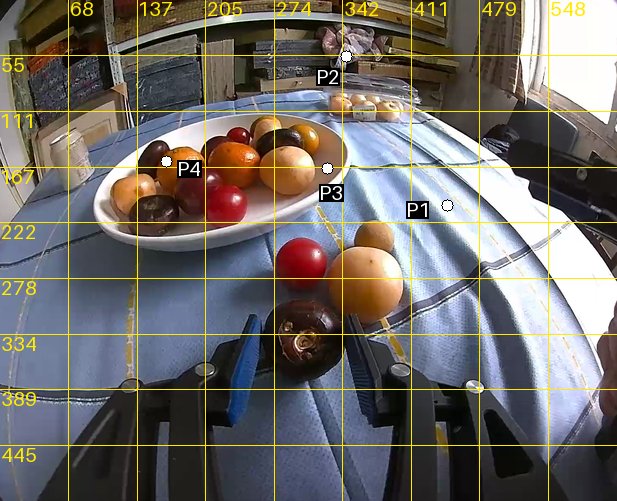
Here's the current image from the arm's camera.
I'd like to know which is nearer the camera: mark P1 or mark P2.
It looks like mark P1 is nearer.

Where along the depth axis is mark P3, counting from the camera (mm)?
Roughly 229 mm from the viewpoint.

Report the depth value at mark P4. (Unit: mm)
About 195 mm from the camera.

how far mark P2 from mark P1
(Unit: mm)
Approximately 1167 mm.

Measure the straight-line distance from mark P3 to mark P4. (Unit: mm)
I'd say 148 mm.

